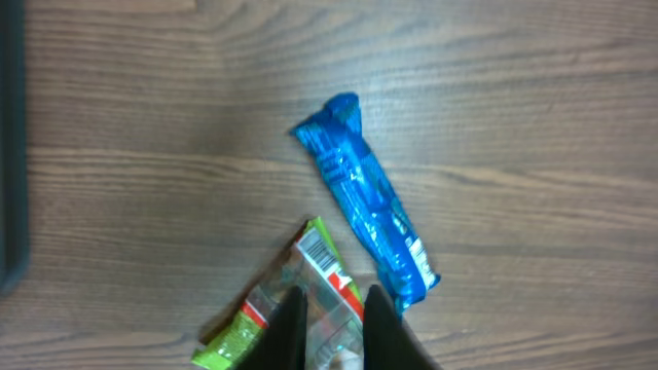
How far off is pixel (409, 266) from whoever took this picture? Roughly is fine.

about 10 inches

Depth-wise, pixel (442, 347) or pixel (26, 236): which comes first?

pixel (26, 236)

What's the z-distance of pixel (523, 329) from the camera? Roughly is fine.

about 13 inches

What's the straight distance from pixel (604, 231) over to pixel (68, 268)? Roughly is fine.

about 19 inches

What distance separates pixel (257, 269) from pixel (409, 266)? Roughly is fine.

about 5 inches

Would pixel (604, 231) be more than 7 inches from the camera in this shot? Answer yes or no.

yes

What distance is pixel (257, 269) from the camera at? Roughly is fine.

about 12 inches

